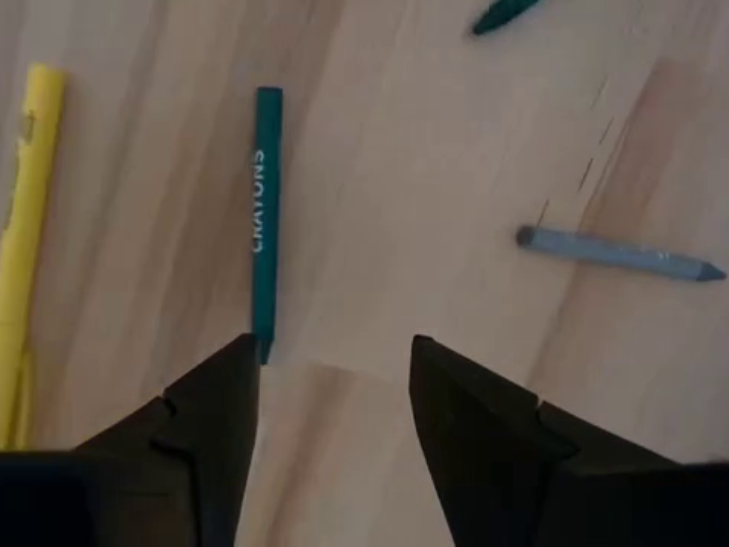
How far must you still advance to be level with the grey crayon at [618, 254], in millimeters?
Around 77 mm forward.

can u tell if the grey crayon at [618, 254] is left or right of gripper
Confirmed: right.

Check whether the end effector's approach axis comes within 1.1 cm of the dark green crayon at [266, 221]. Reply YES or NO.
NO.

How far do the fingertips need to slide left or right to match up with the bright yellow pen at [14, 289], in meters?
Around 0.094 m to the left.

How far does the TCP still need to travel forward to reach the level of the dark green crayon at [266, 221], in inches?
2.2 in or so.

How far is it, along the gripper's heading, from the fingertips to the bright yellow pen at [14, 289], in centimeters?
Approx. 3.8 cm.

